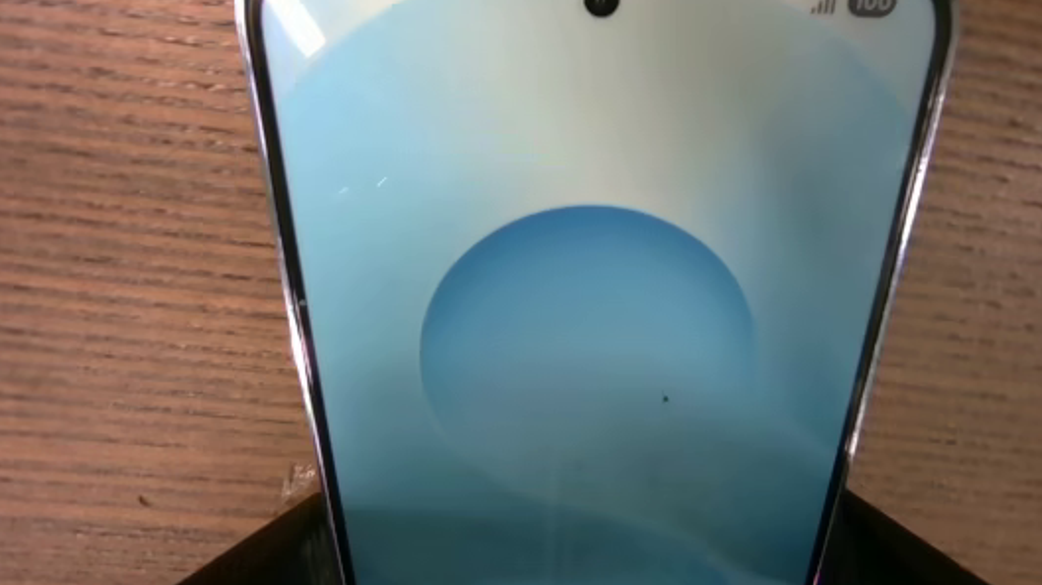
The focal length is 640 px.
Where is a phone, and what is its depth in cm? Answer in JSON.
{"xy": [595, 130], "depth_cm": 6.8}
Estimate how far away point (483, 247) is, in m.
0.072
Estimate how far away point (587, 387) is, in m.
0.079
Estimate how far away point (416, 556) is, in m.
0.089
